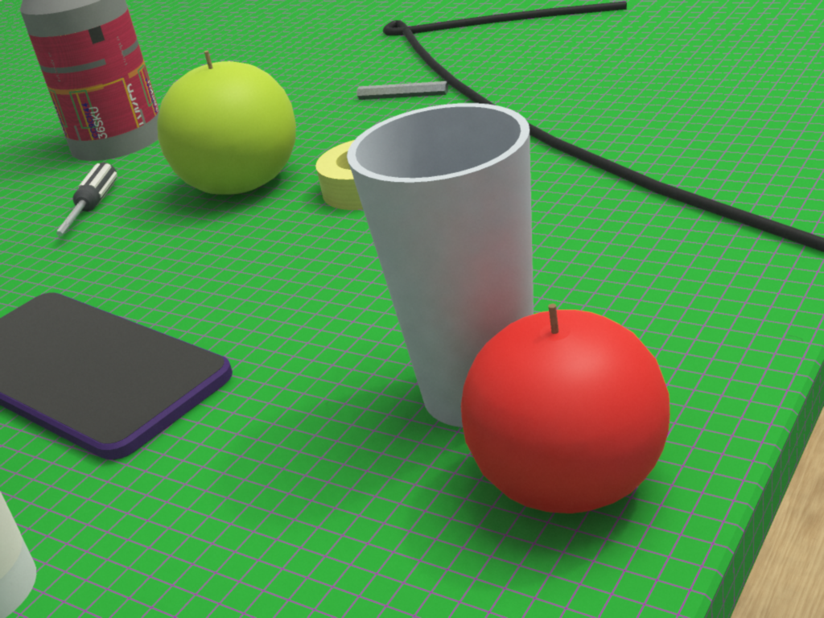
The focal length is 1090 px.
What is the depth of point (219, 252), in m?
0.592
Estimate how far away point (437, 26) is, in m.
0.846
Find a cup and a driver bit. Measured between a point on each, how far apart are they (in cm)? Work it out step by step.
Cup: at (450, 233), depth ≈ 37.4 cm
Driver bit: at (402, 90), depth ≈ 73.7 cm
Offset in the image plane ≈ 12.3 cm
Depth offset = 73.7 − 37.4 = 36.3 cm
Straight-line distance = √(offset in the image plane² + depth offset²) = √(12.3² + 36.3²) = 38.3 cm
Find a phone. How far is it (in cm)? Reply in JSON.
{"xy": [100, 374], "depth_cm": 49.1}
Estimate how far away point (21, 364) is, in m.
0.511
